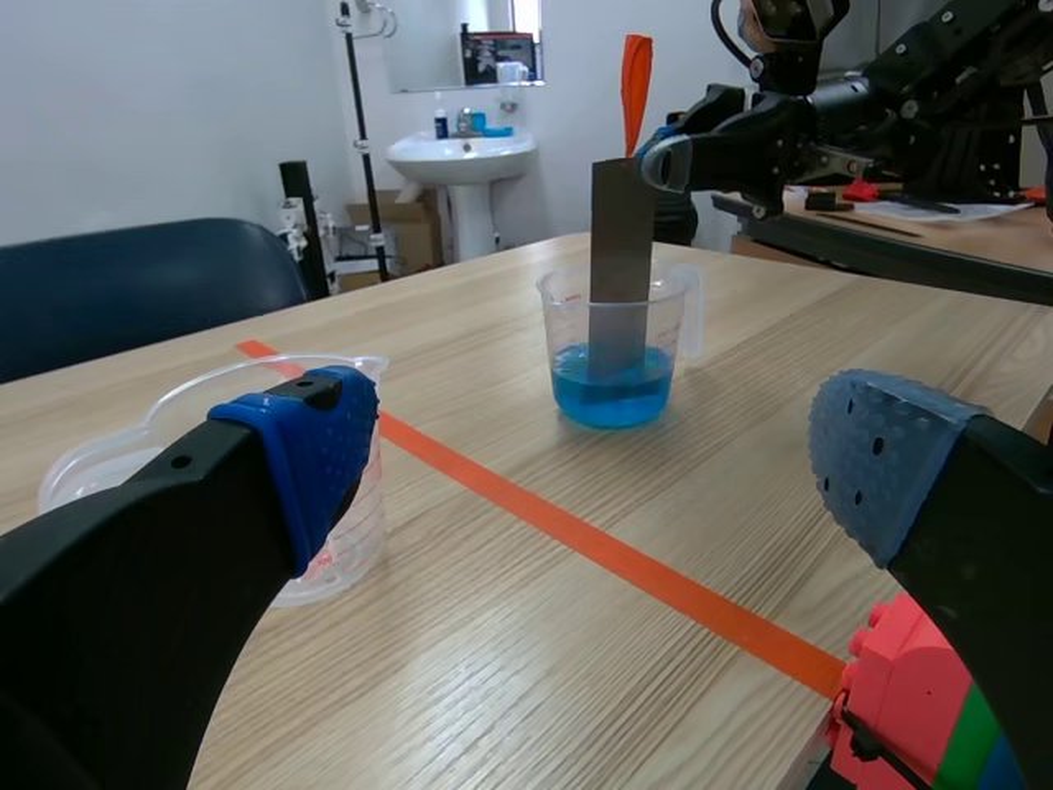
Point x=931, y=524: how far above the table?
It's 14 centimeters up.
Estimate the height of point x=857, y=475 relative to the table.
Its height is 14 centimeters.
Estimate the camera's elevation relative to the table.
It's 20 centimeters up.
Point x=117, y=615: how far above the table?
It's 15 centimeters up.
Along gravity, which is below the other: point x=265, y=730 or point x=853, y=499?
Point x=265, y=730 is lower.
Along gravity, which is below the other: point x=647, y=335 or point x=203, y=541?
It's point x=647, y=335.
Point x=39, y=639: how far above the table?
It's 16 centimeters up.
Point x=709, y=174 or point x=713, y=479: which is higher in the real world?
It's point x=709, y=174.
